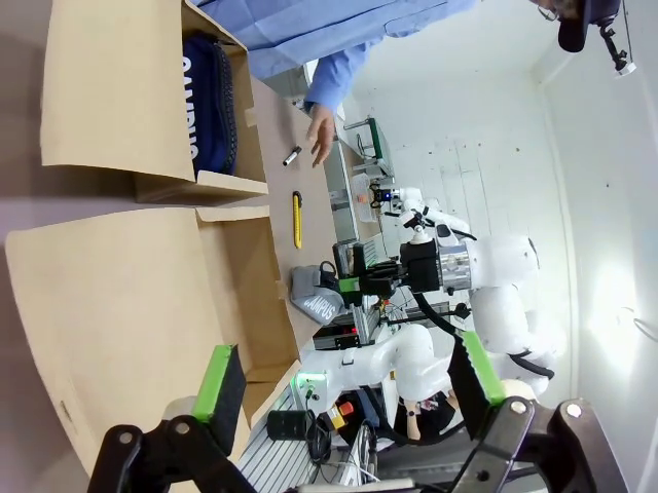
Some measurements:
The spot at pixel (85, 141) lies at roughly 0.22m from the camera.
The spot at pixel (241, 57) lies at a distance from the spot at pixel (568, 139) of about 3.17m.
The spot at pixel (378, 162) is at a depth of 2.36m.
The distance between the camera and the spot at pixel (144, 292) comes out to 0.27m.
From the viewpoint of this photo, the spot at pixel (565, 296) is 3.12m away.
